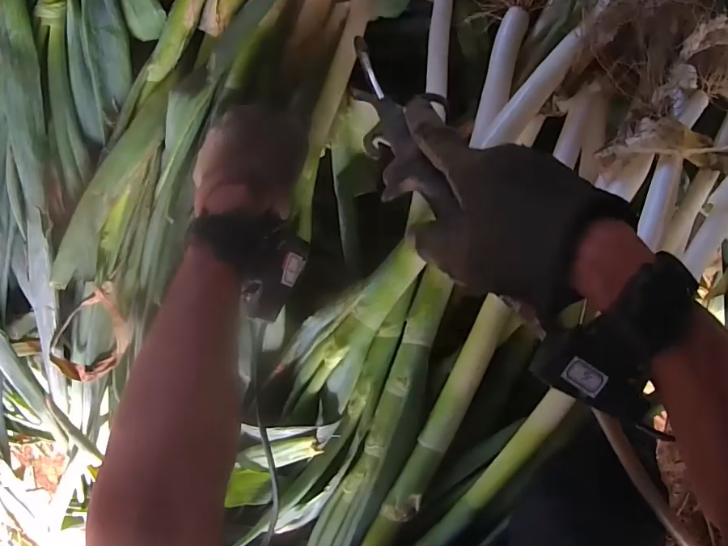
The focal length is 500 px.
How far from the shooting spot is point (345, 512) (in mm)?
372

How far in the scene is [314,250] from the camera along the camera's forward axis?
18.15 inches

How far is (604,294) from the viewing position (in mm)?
222

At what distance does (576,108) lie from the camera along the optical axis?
0.368m

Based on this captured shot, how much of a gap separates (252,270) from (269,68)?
213 millimetres

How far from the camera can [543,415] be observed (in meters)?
0.330

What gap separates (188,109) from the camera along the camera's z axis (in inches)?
14.87

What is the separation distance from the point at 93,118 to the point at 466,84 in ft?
1.182

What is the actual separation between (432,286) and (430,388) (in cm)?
8.1

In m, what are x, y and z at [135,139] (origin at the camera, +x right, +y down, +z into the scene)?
(-0.195, -0.117, 0.385)

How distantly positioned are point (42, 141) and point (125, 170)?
8.1 cm

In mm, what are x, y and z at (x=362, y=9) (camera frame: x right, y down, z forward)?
(5, -247, 419)

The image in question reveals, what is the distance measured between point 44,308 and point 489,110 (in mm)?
446

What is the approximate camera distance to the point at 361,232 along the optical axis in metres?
0.450

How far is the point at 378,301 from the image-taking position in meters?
0.381

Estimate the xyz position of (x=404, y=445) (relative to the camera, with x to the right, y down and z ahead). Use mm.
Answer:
(33, 133, 368)

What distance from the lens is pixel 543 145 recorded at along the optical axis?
0.398 m

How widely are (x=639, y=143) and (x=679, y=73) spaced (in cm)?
8.2
